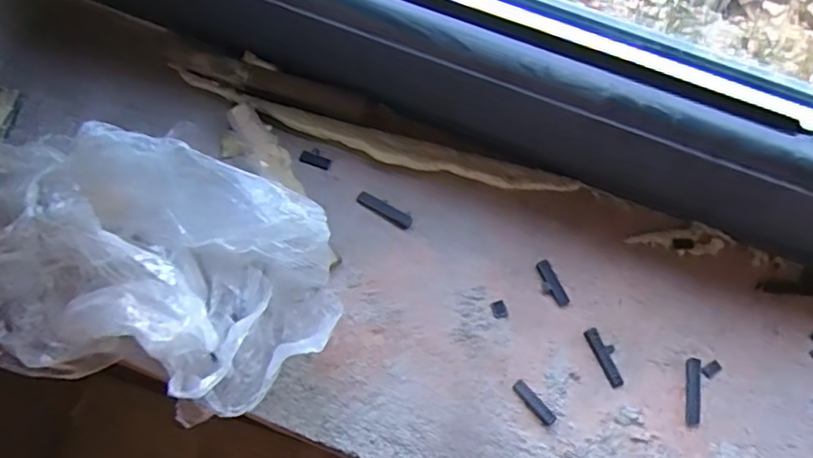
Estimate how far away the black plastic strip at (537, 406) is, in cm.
39.3
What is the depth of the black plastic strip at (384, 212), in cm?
43.6
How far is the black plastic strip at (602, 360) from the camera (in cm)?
40.7
